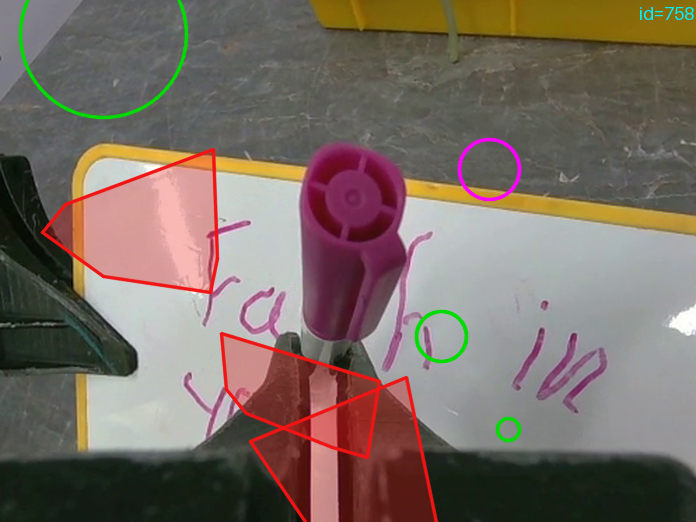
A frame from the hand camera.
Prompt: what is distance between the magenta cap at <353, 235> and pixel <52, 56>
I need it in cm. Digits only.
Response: 67

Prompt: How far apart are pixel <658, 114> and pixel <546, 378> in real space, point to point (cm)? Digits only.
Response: 25

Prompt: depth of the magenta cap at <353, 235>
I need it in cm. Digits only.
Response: 7

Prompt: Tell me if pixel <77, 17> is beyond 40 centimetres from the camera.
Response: yes

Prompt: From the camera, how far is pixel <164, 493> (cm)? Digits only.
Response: 3

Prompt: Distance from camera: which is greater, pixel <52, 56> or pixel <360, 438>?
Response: pixel <52, 56>

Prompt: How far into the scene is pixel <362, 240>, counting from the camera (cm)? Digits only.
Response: 7

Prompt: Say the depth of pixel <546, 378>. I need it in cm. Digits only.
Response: 19

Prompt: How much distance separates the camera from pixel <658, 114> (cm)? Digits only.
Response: 36

